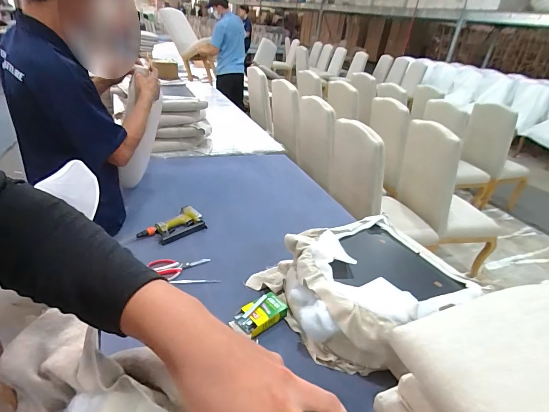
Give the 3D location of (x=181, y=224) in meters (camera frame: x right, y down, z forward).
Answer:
(-0.350, 0.069, 1.241)

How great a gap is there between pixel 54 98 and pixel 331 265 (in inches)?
33.82

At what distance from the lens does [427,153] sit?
1989 mm

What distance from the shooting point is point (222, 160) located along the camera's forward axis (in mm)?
1873

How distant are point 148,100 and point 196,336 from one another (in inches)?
42.09

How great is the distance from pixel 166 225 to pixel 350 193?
118.3 centimetres

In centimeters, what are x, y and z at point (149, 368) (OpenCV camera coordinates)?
(-12.3, 16.0, 32.5)

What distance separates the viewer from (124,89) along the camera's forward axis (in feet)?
5.864

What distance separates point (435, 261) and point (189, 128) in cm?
150.7

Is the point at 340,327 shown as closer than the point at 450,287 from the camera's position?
Yes

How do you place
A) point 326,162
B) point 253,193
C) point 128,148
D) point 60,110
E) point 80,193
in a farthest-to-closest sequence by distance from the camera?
1. point 326,162
2. point 253,193
3. point 128,148
4. point 60,110
5. point 80,193

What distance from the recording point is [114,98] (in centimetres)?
188.3

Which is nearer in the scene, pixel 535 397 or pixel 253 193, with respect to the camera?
pixel 535 397

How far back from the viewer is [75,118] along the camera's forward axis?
91.8 centimetres

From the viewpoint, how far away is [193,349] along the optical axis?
255 mm

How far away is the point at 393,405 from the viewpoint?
621 mm

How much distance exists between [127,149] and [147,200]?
532 millimetres

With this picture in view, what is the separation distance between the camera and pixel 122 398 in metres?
0.321

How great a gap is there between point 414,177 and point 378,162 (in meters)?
0.667

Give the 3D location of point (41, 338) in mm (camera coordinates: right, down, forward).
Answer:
(-299, 170, 425)

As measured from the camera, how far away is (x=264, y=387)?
25.5 centimetres

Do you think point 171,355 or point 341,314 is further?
point 341,314

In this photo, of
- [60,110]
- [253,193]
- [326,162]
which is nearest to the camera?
[60,110]
